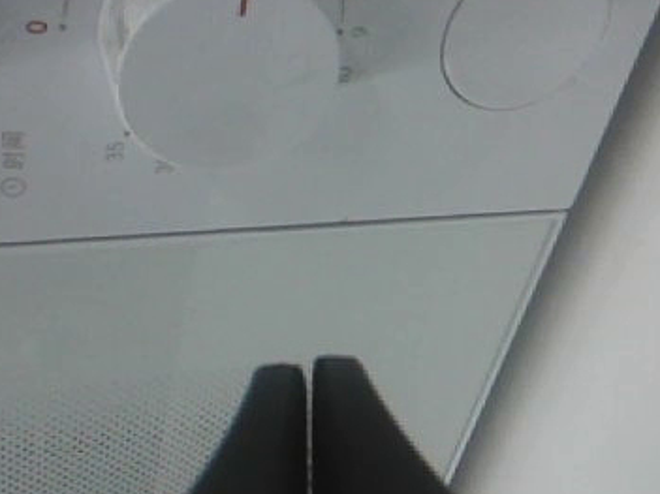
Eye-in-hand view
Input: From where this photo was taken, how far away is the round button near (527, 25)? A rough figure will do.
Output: about 17 centimetres
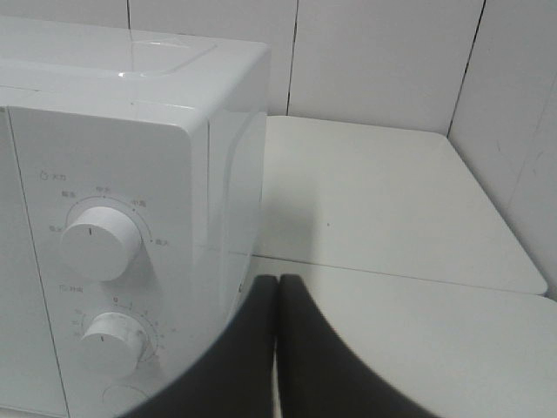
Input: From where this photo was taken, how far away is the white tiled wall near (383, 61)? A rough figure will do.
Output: about 84 centimetres
